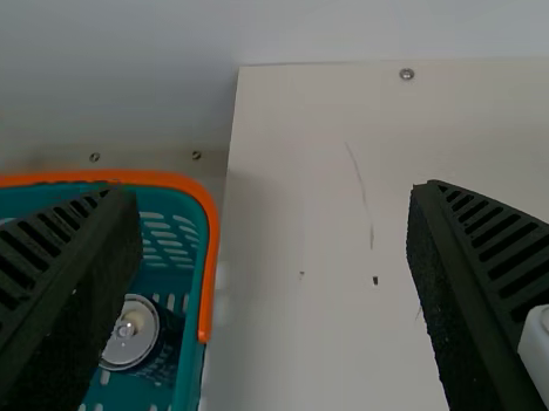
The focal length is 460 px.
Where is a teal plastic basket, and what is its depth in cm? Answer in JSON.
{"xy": [123, 408], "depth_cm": 44.7}
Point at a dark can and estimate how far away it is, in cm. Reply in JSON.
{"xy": [144, 343], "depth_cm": 33.1}
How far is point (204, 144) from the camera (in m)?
0.589
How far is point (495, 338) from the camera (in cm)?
7.3
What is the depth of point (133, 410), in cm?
44.5
